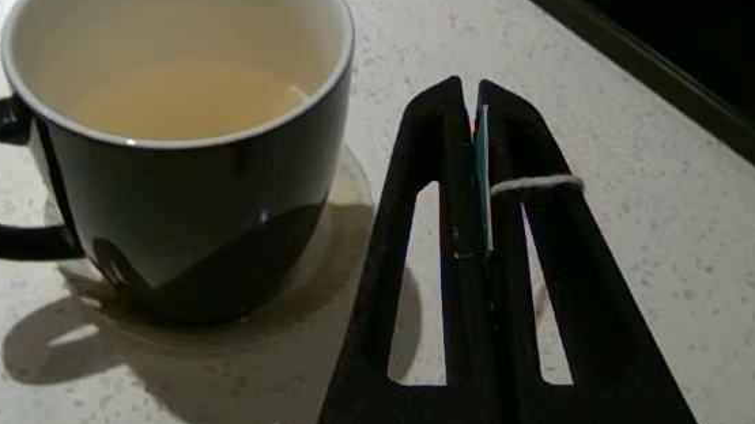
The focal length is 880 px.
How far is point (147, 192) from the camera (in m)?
0.218
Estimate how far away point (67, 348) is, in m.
0.270
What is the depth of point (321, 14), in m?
0.252
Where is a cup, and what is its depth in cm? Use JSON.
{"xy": [166, 7], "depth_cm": 26.8}
